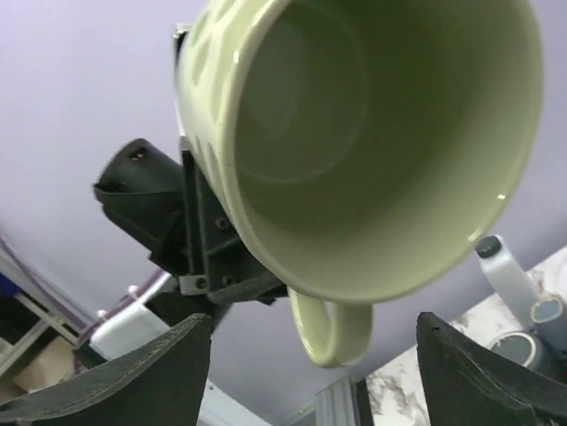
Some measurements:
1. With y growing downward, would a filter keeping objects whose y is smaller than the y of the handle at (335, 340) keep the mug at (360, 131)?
Yes
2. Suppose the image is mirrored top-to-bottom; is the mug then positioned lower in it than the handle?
Yes
